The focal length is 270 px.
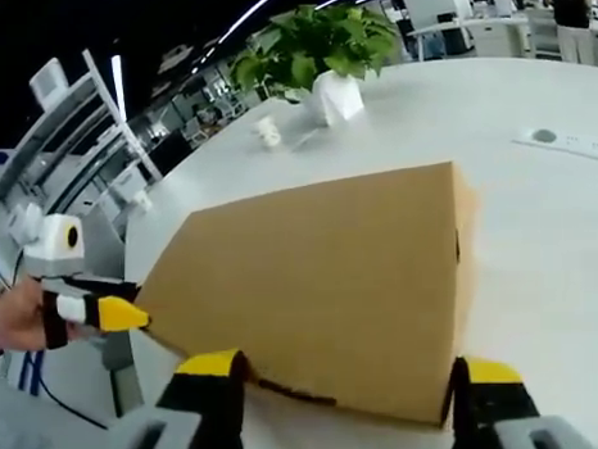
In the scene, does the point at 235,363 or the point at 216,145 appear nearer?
the point at 235,363

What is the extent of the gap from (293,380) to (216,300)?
80 millimetres

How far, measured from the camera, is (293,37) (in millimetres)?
439

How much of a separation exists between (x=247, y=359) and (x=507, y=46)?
3129 mm

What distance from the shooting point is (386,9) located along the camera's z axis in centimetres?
393.3

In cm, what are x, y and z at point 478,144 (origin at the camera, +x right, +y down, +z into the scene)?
(24.1, -11.4, 30.0)

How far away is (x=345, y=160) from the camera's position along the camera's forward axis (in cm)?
43.4

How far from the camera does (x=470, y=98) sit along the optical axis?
41.2cm

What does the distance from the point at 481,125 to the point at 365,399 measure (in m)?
0.42

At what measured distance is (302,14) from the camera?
0.42 metres

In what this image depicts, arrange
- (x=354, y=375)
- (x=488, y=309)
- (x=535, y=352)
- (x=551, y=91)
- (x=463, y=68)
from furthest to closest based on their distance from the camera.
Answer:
1. (x=463, y=68)
2. (x=551, y=91)
3. (x=488, y=309)
4. (x=535, y=352)
5. (x=354, y=375)

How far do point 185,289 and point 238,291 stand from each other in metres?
0.07

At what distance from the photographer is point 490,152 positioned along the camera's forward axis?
27.5 cm

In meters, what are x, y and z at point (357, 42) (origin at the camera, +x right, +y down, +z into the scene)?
(0.100, -0.364, 0.442)

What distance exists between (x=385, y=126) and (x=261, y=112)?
1005 millimetres

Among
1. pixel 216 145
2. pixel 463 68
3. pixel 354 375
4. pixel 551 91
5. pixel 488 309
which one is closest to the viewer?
pixel 354 375

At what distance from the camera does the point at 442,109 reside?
1.391 ft

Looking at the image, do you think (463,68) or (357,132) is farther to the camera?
(463,68)

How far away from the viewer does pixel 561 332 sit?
10.6 cm

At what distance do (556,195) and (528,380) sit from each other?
19.2 cm

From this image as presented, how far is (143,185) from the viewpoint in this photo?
1.87 m

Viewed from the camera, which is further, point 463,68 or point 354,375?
point 463,68

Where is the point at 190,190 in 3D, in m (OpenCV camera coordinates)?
(-0.356, -0.109, 0.827)
